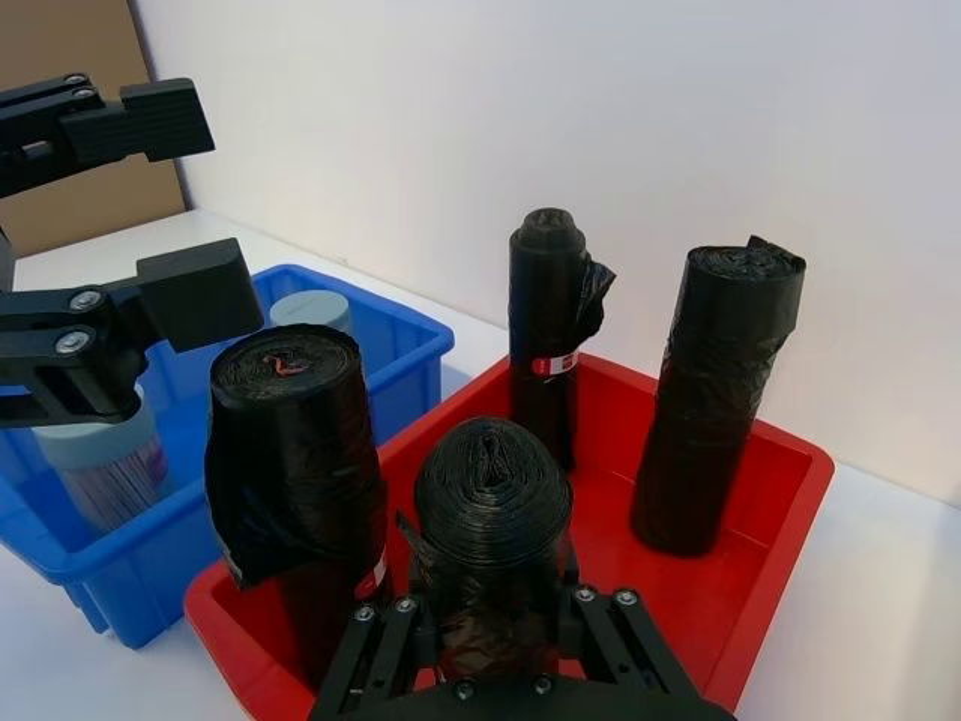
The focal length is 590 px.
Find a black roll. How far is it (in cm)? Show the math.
Position in the image: (739, 301)
Edges: (659, 382), (757, 405)
Apparent size = sqrt((757 - 659)^2 + (405 - 382)^2) = 101 px
True size ≈ 4.3 cm
Depth = focal length * true size / apparent size = 590 * 4.3 / 101 = 25.1 cm
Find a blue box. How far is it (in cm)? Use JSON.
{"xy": [128, 577], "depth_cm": 25.4}
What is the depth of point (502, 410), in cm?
34.7
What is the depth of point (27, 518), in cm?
25.0
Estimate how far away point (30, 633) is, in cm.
28.4
